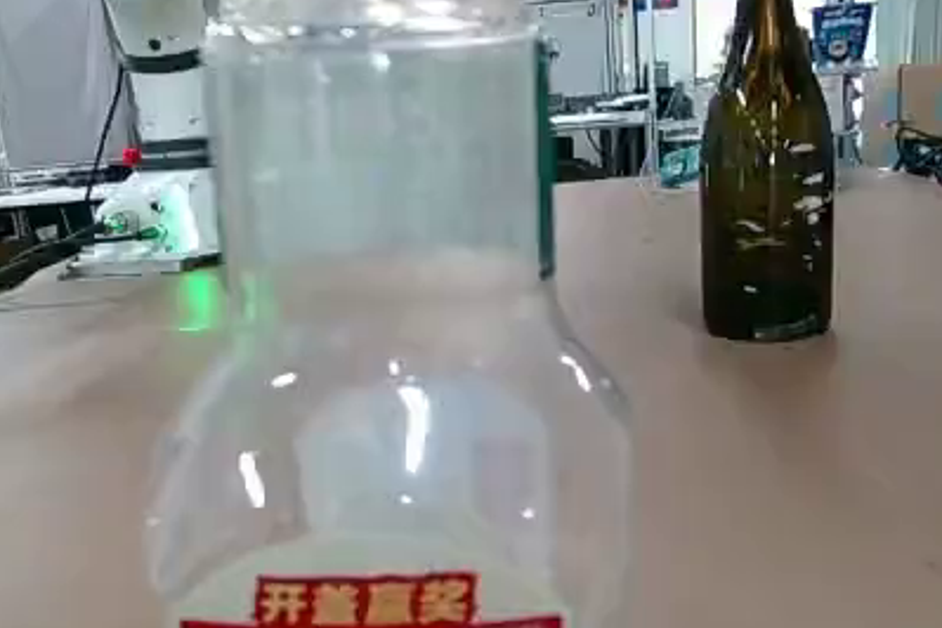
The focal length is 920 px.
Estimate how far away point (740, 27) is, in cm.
58.1
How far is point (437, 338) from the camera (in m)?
0.10
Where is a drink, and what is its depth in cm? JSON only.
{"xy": [390, 522], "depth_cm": 9.5}
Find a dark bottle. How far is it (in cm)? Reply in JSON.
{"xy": [768, 142], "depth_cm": 57.5}
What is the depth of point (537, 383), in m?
0.11
